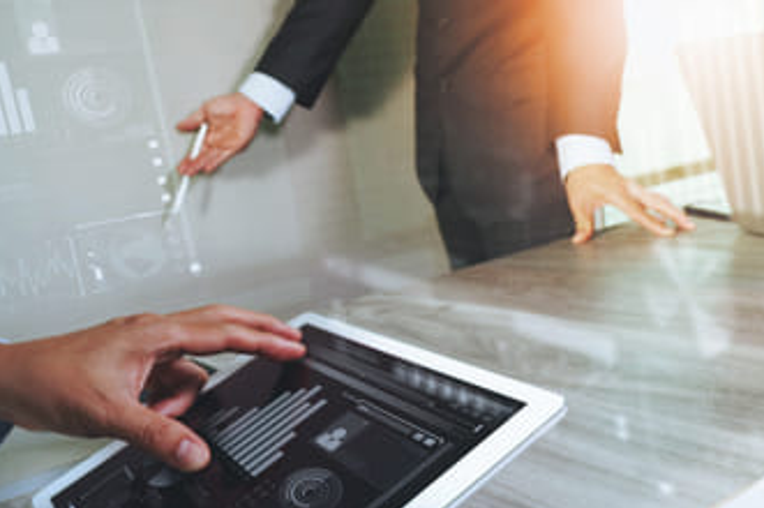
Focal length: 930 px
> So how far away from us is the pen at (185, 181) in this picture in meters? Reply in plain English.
1.40 m.
